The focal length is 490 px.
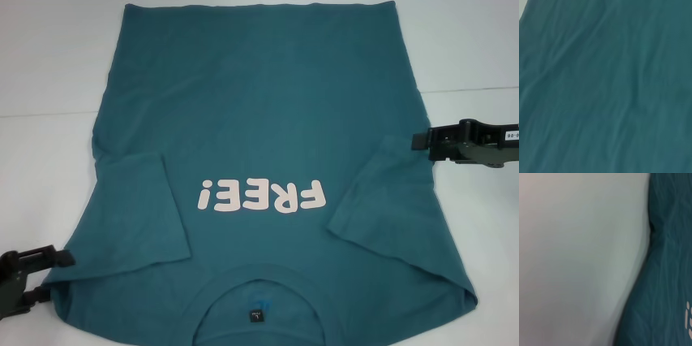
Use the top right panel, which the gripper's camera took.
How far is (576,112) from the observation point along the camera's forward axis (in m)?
0.500

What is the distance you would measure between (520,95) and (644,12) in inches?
7.46

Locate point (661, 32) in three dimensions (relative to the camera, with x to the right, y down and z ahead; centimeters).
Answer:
(5.3, -5.0, 46.1)

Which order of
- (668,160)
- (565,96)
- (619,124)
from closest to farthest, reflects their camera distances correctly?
(668,160), (619,124), (565,96)

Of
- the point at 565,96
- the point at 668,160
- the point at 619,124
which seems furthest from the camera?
the point at 565,96

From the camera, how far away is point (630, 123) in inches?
17.07

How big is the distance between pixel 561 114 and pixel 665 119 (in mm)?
148

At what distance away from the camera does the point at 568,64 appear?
55.3 centimetres

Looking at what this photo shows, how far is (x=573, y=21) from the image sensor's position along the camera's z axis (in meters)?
0.590

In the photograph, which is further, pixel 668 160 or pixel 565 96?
pixel 565 96

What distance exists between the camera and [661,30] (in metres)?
0.463

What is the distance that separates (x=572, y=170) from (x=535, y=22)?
26.5cm

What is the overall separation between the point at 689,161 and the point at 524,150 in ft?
0.737

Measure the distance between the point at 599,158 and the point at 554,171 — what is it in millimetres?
61

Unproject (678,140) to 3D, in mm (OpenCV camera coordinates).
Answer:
(57, 41, 385)

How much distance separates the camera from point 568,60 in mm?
557

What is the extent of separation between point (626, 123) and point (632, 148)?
0.095 feet

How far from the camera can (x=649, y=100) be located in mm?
429

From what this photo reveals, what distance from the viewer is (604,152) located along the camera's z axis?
442 mm

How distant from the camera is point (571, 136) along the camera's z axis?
48.7 cm

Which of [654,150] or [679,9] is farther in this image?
[679,9]

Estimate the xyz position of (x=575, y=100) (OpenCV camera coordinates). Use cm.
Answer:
(-3.1, 1.5, 51.1)
